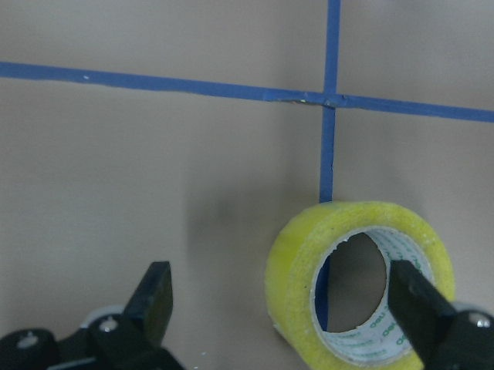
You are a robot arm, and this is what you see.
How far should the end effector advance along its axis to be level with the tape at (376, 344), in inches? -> 2.3 in
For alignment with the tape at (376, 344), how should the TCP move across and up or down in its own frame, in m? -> right 0.066 m; down 0.079 m
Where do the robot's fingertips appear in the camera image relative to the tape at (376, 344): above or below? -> above
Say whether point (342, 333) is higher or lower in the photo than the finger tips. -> lower
